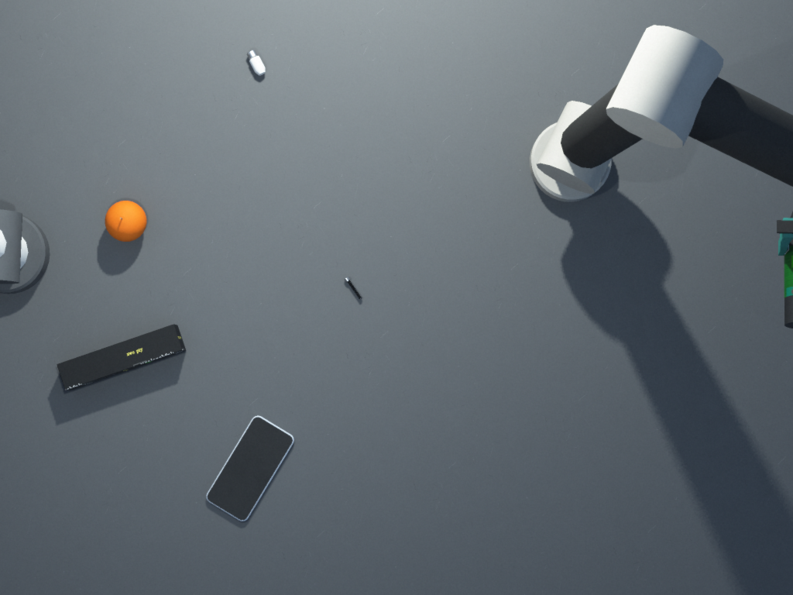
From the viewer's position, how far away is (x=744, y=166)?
2166mm

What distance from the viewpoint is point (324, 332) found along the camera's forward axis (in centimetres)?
214.8

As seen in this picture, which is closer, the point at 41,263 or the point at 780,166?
the point at 780,166

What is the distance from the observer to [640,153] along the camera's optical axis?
2167 millimetres

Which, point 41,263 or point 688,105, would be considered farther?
point 41,263

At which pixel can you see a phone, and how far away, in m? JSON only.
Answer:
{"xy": [250, 468], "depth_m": 2.125}

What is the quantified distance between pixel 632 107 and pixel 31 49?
112.3 centimetres

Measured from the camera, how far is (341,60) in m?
2.177

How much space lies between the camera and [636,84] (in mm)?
1508

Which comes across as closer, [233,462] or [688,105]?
[688,105]

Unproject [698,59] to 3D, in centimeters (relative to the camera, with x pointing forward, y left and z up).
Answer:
(150.1, -34.5, 27.2)

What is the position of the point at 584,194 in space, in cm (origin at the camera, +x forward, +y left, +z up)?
(212.7, -30.4, 16.7)

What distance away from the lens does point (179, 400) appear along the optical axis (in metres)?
2.140

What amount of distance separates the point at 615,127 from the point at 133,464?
972mm

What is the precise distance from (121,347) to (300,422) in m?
0.310

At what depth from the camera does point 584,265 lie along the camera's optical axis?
215.5 cm

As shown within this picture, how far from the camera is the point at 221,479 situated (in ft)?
6.968

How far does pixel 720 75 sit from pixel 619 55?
0.170 meters
